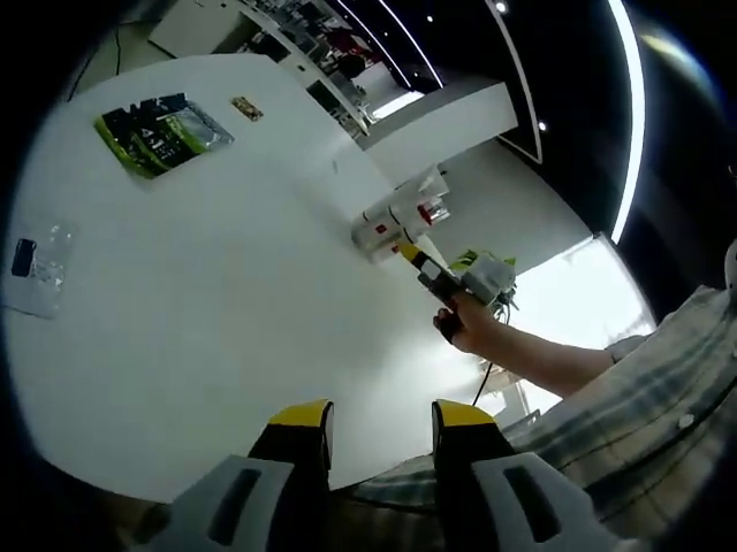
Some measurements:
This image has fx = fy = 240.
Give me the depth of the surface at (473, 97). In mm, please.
About 1927 mm.
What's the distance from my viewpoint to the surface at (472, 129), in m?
About 2.283 m.
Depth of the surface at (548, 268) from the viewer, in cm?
About 214.8 cm.
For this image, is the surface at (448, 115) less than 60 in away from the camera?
No.
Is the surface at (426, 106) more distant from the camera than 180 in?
No.
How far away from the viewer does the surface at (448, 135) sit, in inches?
About 92.4 in.
